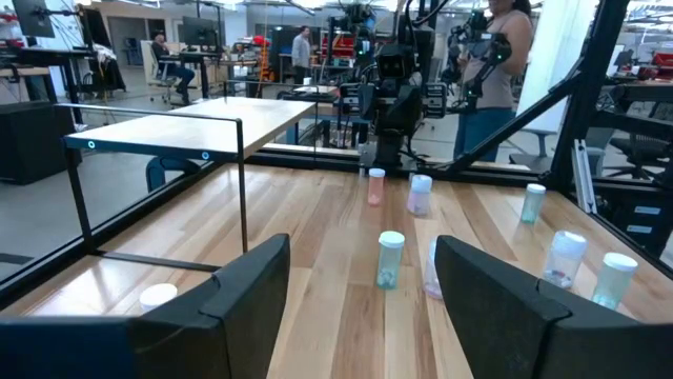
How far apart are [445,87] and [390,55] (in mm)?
109

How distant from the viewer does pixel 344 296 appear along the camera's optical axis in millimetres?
363

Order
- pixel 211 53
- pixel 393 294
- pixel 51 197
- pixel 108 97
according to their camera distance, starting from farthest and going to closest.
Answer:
pixel 108 97 > pixel 211 53 > pixel 51 197 > pixel 393 294

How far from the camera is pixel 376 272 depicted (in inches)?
16.04

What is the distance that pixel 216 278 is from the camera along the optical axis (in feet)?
0.240

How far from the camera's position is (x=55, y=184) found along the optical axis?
102.07 inches

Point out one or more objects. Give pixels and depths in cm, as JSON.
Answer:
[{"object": "teal bottle", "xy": [391, 259], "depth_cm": 36.4}]

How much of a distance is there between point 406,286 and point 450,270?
0.304 metres

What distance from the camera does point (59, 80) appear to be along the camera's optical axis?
3223 mm

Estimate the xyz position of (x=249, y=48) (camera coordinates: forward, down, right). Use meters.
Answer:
(3.352, -1.415, -0.880)

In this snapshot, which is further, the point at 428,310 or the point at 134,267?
the point at 134,267

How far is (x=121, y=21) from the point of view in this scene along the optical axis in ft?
11.460

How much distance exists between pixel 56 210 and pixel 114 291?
8.094 feet

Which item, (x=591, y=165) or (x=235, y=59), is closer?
(x=591, y=165)

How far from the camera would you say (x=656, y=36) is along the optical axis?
119.05 inches

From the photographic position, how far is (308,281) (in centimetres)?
38.5

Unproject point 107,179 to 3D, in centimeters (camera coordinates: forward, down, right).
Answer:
(261.0, -9.9, -178.6)

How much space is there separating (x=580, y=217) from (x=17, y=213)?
291.0 cm
